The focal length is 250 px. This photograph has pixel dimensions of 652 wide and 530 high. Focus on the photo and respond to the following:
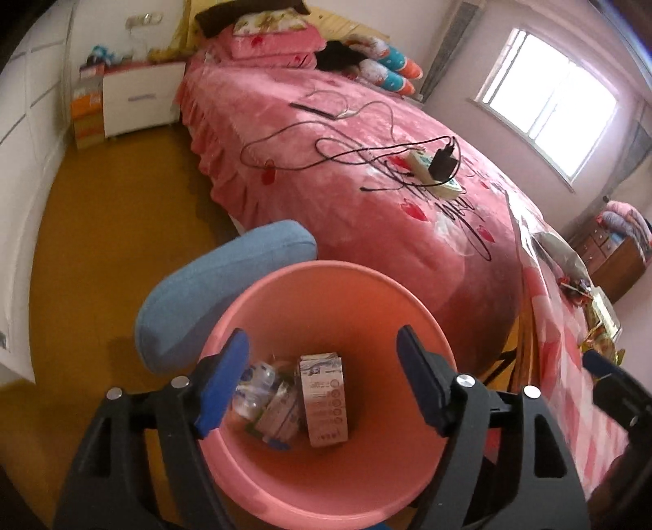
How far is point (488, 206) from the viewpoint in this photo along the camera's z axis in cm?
59.6

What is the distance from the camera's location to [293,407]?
0.304 m

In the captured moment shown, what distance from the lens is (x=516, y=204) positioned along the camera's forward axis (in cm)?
39.9

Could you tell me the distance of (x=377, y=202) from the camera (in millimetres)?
369

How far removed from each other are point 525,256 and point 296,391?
0.352 metres

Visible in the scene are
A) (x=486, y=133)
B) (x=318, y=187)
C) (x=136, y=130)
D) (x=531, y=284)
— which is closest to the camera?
(x=531, y=284)

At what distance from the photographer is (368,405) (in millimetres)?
290

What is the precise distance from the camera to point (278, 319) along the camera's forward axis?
0.239 metres

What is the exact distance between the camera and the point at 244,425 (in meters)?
0.284

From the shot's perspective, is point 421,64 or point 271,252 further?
point 421,64

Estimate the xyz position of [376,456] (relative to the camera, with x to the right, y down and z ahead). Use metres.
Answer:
(0.058, 0.203, 0.207)

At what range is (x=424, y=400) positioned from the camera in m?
0.075

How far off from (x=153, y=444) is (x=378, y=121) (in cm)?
123.3

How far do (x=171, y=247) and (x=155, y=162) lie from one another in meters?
0.598

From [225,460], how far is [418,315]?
203 millimetres

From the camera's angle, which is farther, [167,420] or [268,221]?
[268,221]

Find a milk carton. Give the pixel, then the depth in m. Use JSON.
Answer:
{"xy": [325, 402], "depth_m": 0.288}

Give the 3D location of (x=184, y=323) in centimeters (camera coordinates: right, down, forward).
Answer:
(-12.8, 5.3, 20.3)

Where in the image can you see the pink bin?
(326, 485)
